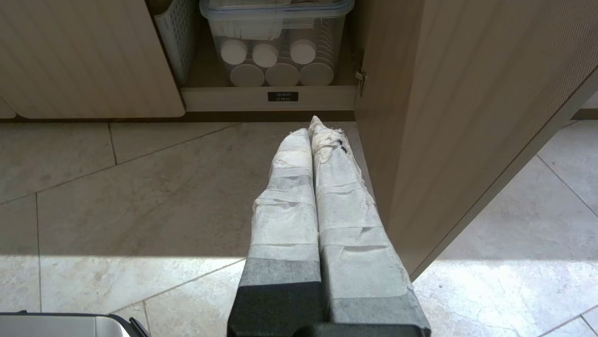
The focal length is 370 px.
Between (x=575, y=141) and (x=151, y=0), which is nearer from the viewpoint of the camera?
(x=151, y=0)

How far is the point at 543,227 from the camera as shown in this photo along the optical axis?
30.85 inches

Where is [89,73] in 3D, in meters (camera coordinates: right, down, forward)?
(-0.447, -0.202, 0.753)

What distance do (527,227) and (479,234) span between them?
10.5 centimetres

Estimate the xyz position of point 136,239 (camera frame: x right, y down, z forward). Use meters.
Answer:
(-0.344, 0.151, 0.764)

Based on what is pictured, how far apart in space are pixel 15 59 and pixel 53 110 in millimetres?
163

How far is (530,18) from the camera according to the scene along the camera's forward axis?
276 mm

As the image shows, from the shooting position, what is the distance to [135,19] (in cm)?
64.4

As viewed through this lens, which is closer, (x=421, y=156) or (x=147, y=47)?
(x=421, y=156)

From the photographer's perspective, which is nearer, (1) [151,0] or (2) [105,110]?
(1) [151,0]

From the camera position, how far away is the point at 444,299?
705 millimetres

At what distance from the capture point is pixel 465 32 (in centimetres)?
36.4

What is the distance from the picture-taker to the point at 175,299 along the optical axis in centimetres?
69.8

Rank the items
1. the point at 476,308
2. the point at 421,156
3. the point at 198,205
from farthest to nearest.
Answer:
1. the point at 198,205
2. the point at 476,308
3. the point at 421,156

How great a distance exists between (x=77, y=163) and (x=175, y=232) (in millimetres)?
323

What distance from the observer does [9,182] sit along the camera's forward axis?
2.734 feet

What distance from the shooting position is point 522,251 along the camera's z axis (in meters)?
0.756

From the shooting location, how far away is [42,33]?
661 millimetres

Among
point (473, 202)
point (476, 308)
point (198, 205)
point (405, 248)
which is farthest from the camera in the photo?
point (198, 205)

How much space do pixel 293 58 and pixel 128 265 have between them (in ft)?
1.825

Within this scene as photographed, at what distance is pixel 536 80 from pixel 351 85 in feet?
1.895

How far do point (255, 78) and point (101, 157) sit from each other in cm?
42.6

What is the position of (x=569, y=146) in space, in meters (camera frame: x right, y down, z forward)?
(0.640, -0.054, 0.897)
